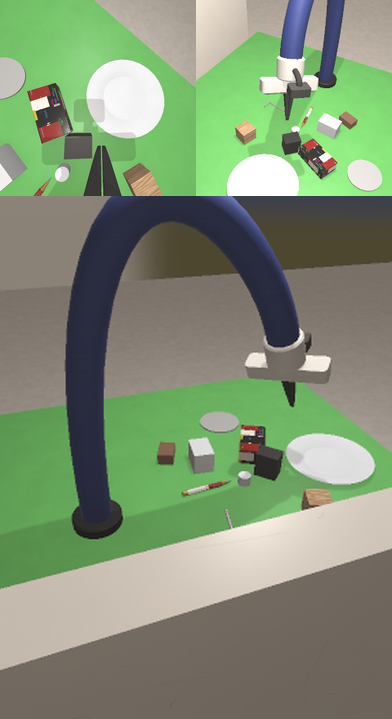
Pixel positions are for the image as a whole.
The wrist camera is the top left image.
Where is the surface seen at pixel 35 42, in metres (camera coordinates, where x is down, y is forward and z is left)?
(-0.140, 0.280, 0.157)

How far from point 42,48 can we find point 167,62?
1.12m

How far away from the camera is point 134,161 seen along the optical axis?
0.25 metres

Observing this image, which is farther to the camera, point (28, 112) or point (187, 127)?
point (187, 127)

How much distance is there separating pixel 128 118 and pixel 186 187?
20.0 cm

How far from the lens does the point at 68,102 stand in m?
0.26

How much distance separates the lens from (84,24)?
0.31m

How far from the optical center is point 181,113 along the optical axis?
28.5cm

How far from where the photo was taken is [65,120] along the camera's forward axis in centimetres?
21.5

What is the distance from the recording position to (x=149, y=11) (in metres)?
1.14

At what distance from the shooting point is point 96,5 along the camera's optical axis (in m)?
0.32

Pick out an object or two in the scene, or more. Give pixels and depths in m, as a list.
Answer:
- cube [141, 181]: 0.201 m
- box [49, 112]: 0.215 m
- plate [125, 99]: 0.272 m
- cap [62, 172]: 0.211 m
- block [78, 146]: 0.192 m
- coaster [10, 77]: 0.252 m

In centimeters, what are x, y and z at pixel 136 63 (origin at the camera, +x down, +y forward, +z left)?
(-8.7, 28.2, -9.7)

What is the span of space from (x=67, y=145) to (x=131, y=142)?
0.15 metres

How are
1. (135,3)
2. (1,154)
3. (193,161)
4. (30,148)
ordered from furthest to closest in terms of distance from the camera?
(135,3) > (193,161) > (30,148) > (1,154)

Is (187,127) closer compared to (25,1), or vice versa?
(187,127)

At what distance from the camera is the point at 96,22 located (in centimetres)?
31.1

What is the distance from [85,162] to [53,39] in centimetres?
30.6
